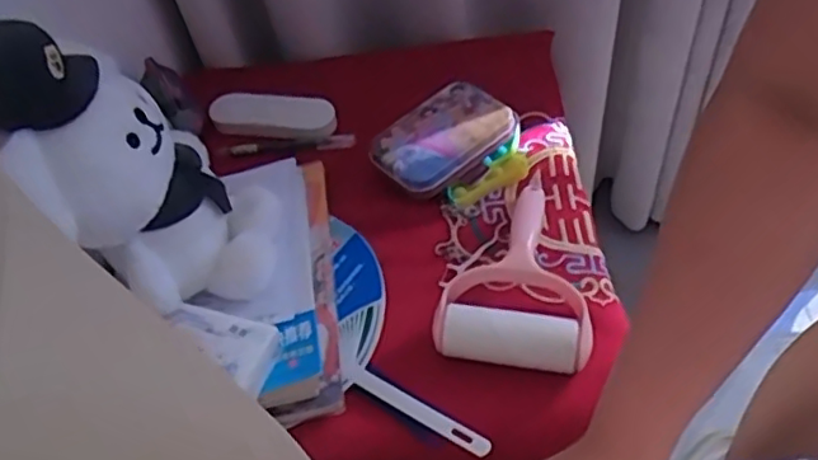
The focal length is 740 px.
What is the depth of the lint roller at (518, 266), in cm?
61.7
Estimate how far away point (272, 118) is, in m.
0.752
